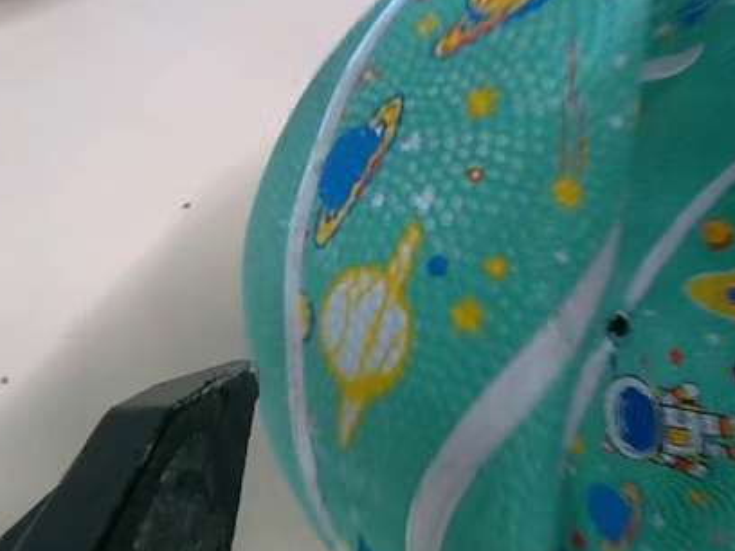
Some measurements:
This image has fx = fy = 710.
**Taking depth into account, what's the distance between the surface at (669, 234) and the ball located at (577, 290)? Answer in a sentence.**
distance from the surface at (669, 234) to the ball located at (577, 290) is roughly 10.7 cm

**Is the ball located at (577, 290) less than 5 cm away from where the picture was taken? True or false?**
false

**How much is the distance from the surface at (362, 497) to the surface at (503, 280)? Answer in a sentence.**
As the crow flies, the surface at (362, 497) to the surface at (503, 280) is 3.4 cm.

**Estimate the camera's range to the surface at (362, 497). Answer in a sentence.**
The distance between the lens and the surface at (362, 497) is 9.2 cm.

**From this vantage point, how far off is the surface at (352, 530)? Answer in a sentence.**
The distance between the camera and the surface at (352, 530) comes out to 9.4 cm.

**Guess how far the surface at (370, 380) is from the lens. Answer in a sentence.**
From the viewpoint of this photo, the surface at (370, 380) is 9.4 cm away.

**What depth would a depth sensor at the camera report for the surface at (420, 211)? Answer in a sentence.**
The depth of the surface at (420, 211) is 9.6 cm.

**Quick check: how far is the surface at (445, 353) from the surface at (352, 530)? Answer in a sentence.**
From the surface at (445, 353) to the surface at (352, 530) it is 2.7 cm.

